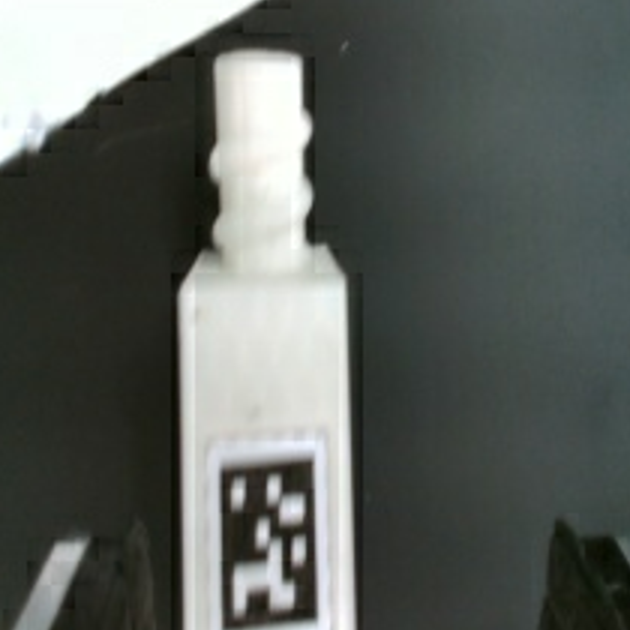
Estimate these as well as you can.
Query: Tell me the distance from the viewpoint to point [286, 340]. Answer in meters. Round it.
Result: The camera is separated from point [286, 340] by 0.10 m.
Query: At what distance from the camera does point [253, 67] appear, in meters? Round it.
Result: From where the picture was taken, point [253, 67] is about 0.10 m away.
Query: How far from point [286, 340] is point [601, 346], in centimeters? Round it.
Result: Measured in 3D, the distance from point [601, 346] to point [286, 340] is 10 cm.
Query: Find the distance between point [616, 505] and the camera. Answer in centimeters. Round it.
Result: In camera coordinates, point [616, 505] has a depth of 14 cm.
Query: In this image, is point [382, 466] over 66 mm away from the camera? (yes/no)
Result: yes
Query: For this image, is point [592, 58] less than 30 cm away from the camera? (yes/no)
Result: yes
